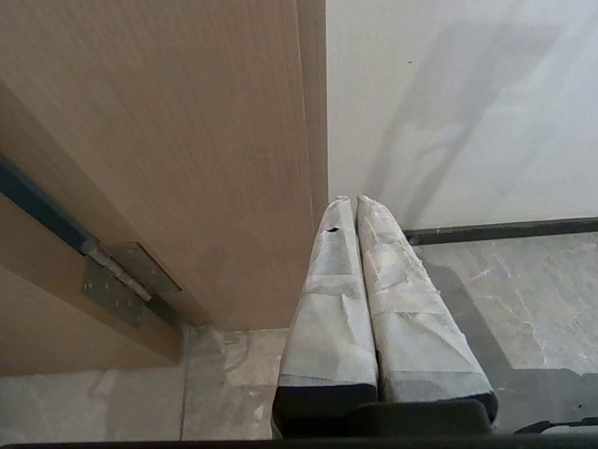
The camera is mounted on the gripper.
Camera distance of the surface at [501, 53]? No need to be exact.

17 in, roughly.

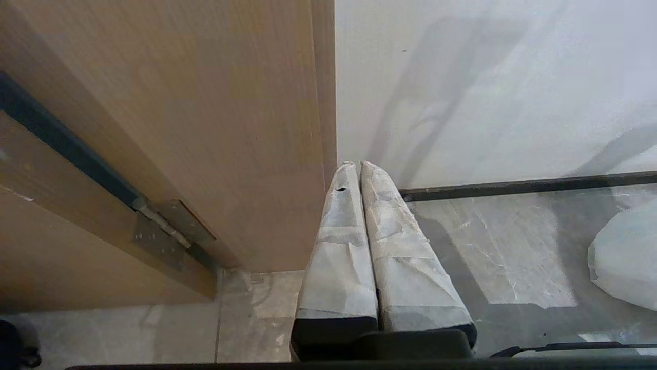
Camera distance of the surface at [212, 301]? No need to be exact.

27 in, roughly.

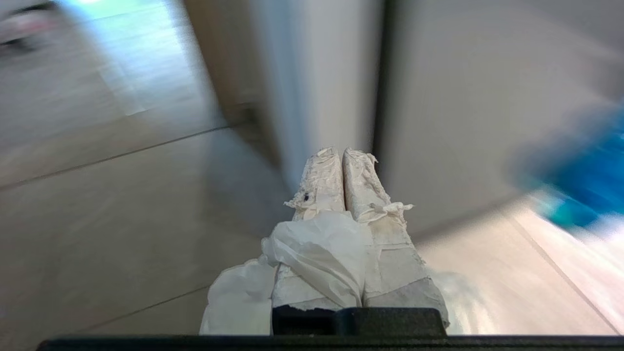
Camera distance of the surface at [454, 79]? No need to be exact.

18 in, roughly.

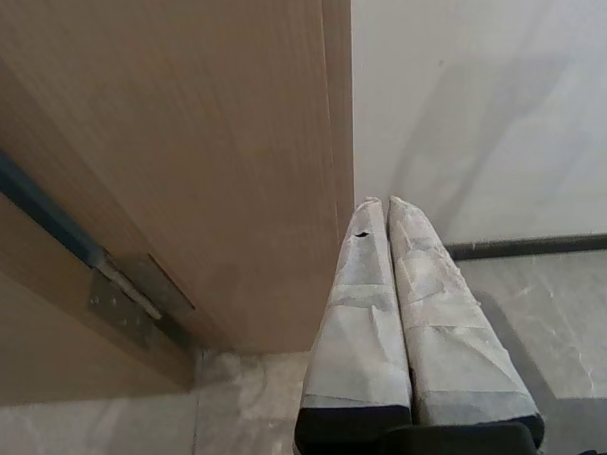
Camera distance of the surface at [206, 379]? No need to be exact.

29 in, roughly.

